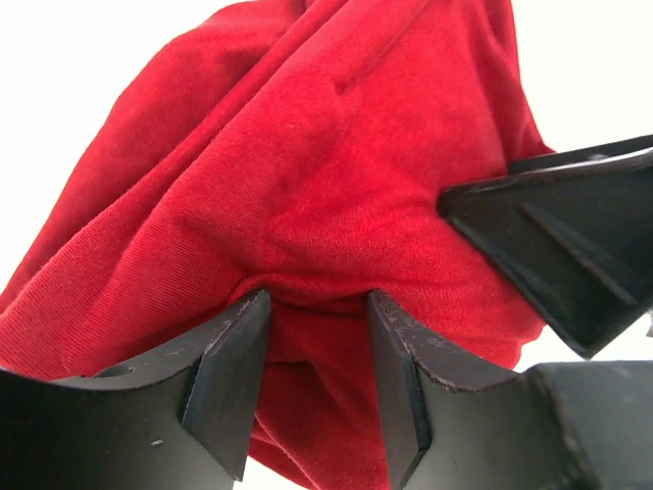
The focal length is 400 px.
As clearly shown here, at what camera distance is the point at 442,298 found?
15.0cm

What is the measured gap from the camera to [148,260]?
0.110m

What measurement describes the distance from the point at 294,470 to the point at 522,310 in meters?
0.115

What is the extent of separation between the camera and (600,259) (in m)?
0.123

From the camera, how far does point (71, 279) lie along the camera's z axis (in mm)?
109

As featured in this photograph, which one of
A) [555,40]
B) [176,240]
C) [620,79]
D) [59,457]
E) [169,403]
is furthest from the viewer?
[620,79]

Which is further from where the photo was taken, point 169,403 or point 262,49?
point 262,49

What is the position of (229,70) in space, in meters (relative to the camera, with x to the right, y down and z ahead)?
(-0.034, -0.062, 0.136)

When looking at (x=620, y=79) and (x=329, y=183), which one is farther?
(x=620, y=79)

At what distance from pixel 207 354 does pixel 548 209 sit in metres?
0.114

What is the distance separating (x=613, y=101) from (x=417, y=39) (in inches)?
7.56

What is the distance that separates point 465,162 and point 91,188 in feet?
0.450

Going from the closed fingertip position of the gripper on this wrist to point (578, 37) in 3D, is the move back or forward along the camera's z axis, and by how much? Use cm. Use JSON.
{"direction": "forward", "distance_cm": 9.6}

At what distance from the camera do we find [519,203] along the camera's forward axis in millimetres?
137

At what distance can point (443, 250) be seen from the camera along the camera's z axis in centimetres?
14.9

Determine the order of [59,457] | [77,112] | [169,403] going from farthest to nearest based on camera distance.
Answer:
[77,112]
[169,403]
[59,457]

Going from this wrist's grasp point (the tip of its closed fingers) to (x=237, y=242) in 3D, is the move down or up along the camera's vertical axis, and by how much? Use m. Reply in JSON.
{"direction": "up", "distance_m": 0.019}

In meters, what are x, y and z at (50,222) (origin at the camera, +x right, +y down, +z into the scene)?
(-0.086, -0.009, 0.121)

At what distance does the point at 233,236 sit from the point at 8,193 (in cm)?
7.9

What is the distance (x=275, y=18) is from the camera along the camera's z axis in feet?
0.491

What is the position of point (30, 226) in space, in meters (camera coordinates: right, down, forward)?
(-0.100, -0.008, 0.132)

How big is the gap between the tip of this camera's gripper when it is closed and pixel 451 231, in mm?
59

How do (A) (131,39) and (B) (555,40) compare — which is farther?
(B) (555,40)

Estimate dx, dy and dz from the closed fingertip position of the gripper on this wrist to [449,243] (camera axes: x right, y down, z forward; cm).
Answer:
(5.2, -1.9, 0.3)

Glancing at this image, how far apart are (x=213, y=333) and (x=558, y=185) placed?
11.4cm

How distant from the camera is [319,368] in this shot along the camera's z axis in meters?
0.141

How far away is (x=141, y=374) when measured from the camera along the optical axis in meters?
0.071
